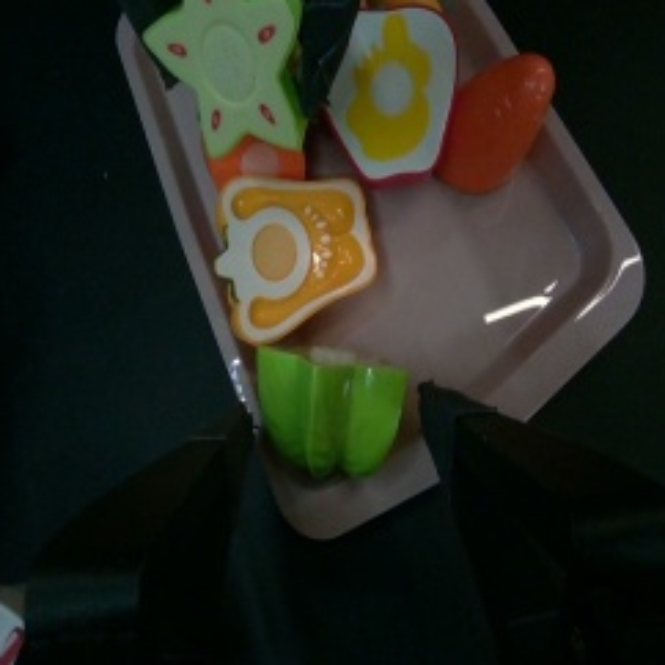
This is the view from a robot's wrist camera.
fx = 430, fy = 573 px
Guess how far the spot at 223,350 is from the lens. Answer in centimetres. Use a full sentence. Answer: The spot at 223,350 is at a depth of 16.3 cm.
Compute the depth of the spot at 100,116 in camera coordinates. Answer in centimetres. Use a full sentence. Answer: The spot at 100,116 sits 21.2 cm from the camera.
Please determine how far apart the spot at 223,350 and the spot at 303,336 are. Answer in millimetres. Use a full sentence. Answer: Measured point to point, the spot at 223,350 and the spot at 303,336 are 32 mm apart.
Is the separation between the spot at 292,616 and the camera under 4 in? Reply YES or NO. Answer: NO
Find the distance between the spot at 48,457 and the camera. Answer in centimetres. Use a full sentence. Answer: The z-distance from the camera to the spot at 48,457 is 18.2 cm.
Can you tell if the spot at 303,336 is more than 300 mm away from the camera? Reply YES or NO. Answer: NO
